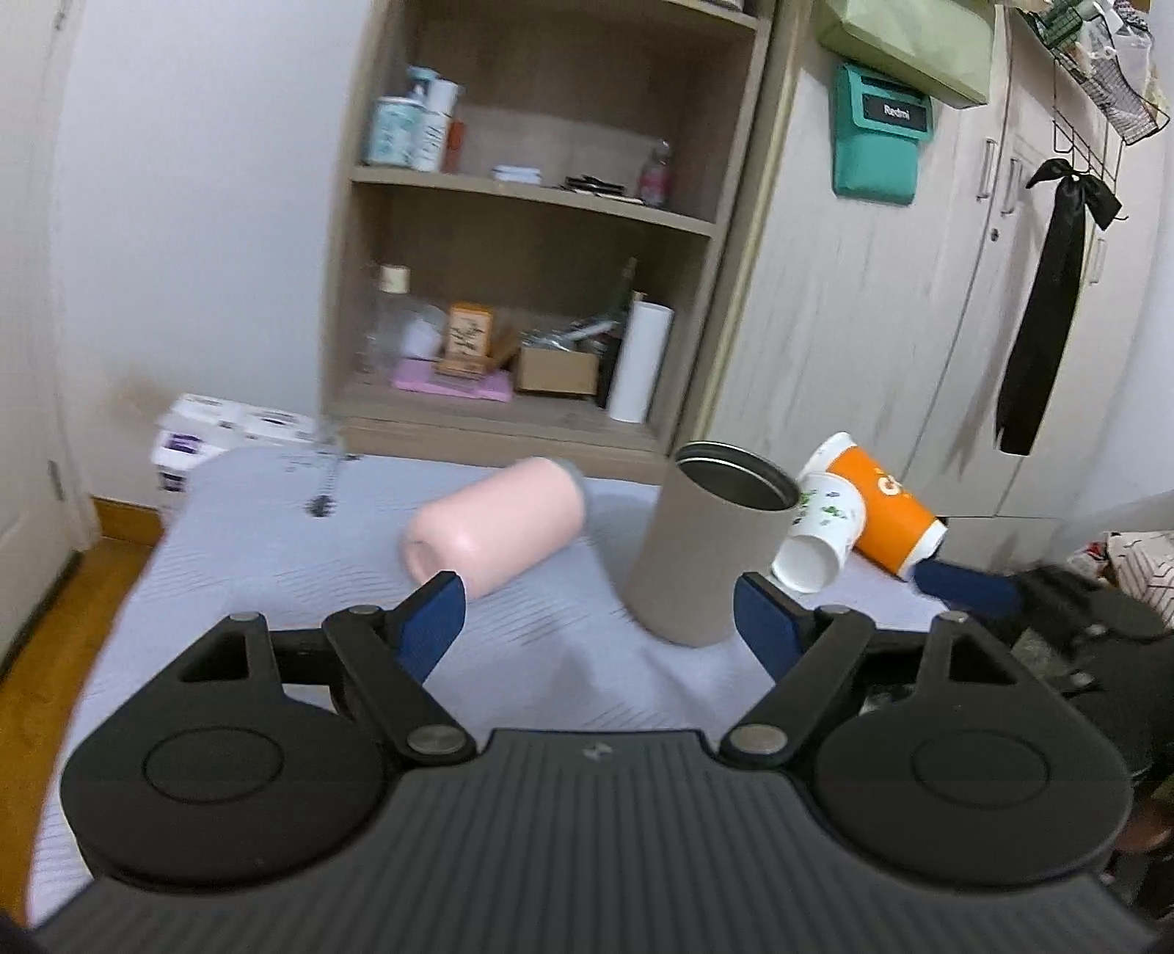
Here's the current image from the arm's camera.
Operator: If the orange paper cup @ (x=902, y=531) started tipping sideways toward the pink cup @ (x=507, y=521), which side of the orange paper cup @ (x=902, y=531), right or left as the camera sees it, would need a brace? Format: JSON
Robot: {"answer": "left"}
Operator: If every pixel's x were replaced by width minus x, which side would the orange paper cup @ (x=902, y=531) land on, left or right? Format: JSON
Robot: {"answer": "left"}
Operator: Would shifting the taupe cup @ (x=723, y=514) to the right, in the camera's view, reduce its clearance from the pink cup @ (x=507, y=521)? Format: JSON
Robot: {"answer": "no"}
